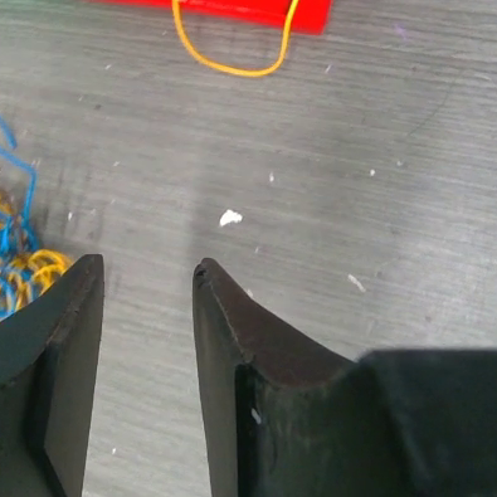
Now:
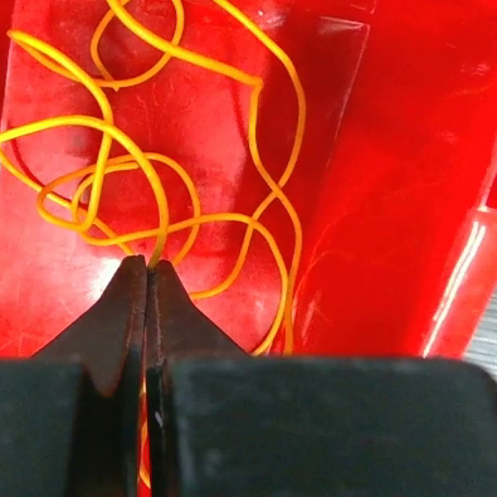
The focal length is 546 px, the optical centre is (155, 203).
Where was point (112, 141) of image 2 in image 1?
out of view
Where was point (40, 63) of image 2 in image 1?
out of view
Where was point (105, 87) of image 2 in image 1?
out of view
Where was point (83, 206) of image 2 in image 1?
out of view
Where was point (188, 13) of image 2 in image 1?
out of view
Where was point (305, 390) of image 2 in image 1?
on the gripper
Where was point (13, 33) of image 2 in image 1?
out of view
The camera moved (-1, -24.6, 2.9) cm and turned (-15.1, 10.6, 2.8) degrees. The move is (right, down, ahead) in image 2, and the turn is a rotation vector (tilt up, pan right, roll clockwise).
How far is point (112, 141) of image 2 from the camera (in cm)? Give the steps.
In image 1: out of view, so can't triangulate
Estimated depth ≈ 15.8 cm
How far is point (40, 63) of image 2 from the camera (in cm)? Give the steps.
In image 1: out of view, so can't triangulate
Estimated depth ≈ 15.5 cm
